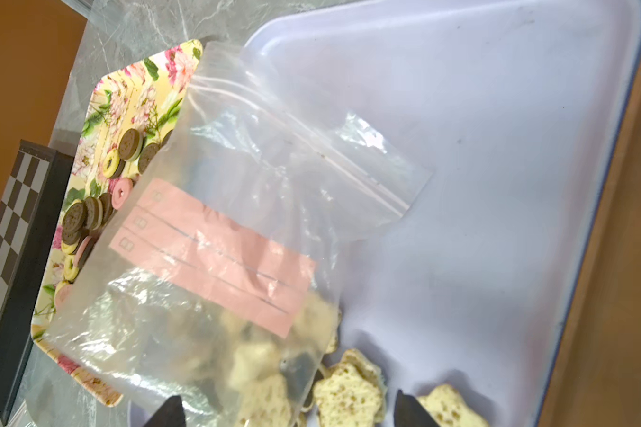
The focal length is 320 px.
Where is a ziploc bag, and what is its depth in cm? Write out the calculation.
Position in the image: (200, 312)
Opposite edges: (130, 195), (338, 313)
Size in pixels = sqrt((338 - 130)^2 + (313 - 195)^2) = 239 px
Physical size ≈ 11.3 cm
Distance from the camera = focal length * physical size / size in pixels = 320 * 11.3 / 239 = 15.1 cm
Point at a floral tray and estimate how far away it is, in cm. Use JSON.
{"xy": [137, 97], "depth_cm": 35.1}
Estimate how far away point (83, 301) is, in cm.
13.9
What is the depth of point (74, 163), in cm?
38.2
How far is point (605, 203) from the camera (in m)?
0.114
